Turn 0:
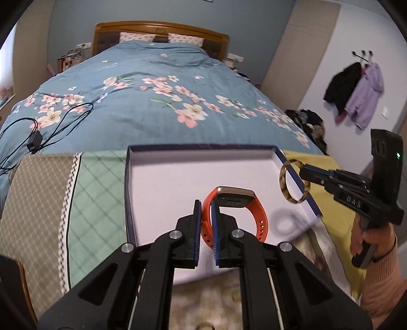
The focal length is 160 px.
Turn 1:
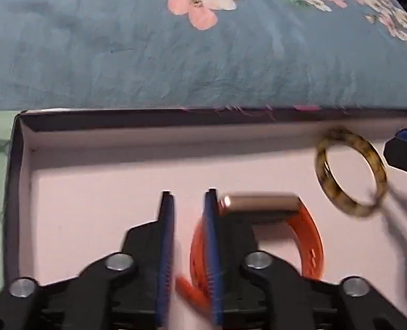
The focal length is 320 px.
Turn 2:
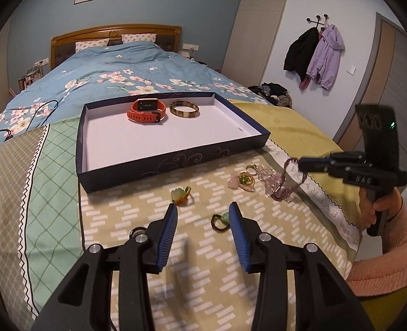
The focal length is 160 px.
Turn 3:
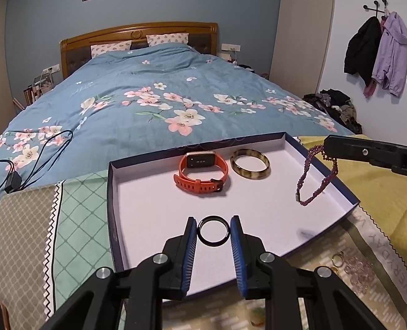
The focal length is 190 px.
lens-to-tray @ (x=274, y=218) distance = 21 centimetres
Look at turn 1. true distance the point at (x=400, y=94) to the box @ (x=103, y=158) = 49 centimetres
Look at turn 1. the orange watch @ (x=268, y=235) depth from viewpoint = 16 centimetres
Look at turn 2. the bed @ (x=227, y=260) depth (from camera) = 13 centimetres
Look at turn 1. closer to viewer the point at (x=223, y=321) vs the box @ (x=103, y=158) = the point at (x=223, y=321)
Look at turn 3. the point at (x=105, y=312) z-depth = 5 centimetres
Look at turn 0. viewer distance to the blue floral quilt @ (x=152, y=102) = 45 centimetres
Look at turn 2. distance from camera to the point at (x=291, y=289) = 11 centimetres
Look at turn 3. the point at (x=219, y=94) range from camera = 87 centimetres
